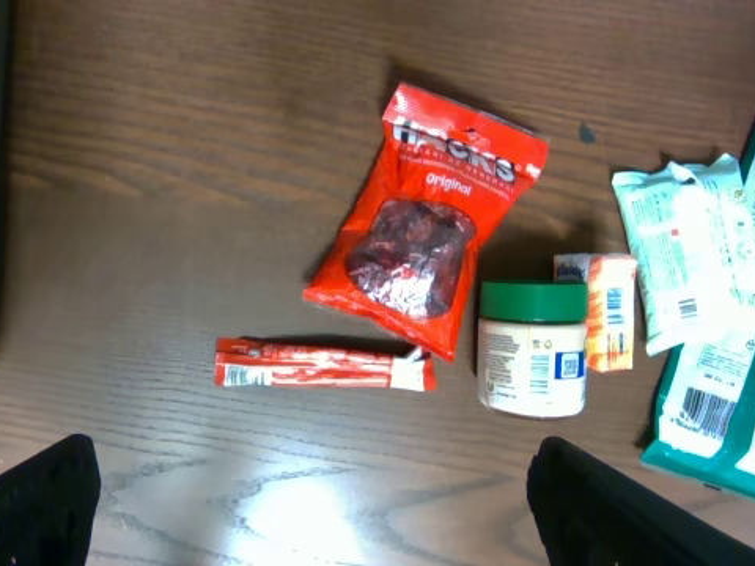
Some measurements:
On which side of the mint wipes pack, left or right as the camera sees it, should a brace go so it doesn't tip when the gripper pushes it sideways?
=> right
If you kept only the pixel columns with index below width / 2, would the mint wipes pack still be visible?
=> no
